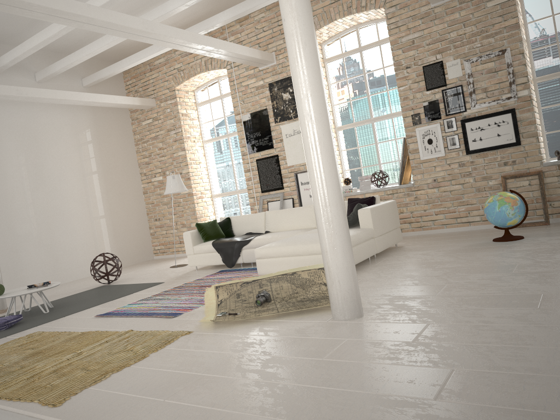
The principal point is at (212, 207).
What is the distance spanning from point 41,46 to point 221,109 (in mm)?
4209

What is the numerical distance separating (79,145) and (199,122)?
2.77 meters

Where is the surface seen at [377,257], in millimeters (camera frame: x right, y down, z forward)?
(2154, 660, 6392)

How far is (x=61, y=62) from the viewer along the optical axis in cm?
927

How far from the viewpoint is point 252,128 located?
9.62 metres

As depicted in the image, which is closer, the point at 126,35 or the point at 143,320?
the point at 143,320

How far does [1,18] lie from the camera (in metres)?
8.29

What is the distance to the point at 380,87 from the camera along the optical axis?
28.7 ft

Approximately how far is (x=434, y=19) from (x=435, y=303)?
540cm

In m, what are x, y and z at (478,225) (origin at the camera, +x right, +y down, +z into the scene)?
(4.02, 0.27, 7.38)

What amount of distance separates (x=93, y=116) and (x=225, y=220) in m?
4.32

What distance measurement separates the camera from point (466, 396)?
2212 millimetres

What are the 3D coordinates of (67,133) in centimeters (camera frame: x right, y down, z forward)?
(-306, -157, 1028)

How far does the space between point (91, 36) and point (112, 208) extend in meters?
3.65

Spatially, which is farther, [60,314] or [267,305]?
[60,314]

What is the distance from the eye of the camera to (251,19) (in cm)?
940

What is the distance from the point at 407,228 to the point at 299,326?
4.96 metres

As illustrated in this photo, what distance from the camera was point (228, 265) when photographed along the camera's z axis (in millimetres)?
7700

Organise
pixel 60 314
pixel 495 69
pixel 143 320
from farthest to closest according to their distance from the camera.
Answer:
1. pixel 495 69
2. pixel 60 314
3. pixel 143 320

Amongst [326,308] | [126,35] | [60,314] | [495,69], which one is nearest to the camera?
[326,308]

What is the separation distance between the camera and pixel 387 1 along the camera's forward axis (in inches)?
309

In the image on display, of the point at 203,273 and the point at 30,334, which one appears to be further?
the point at 203,273

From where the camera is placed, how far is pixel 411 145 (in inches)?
309
